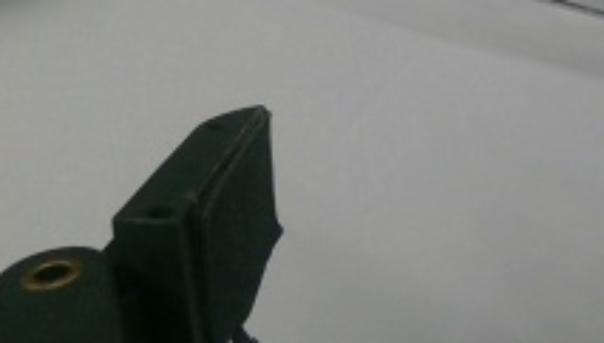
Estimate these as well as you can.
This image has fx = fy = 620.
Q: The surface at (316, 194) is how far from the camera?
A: ~20.8 centimetres
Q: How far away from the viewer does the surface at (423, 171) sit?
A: ~20.4 centimetres
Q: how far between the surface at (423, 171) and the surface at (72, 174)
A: ~12.9 centimetres
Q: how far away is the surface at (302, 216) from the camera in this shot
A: ~20.3 centimetres
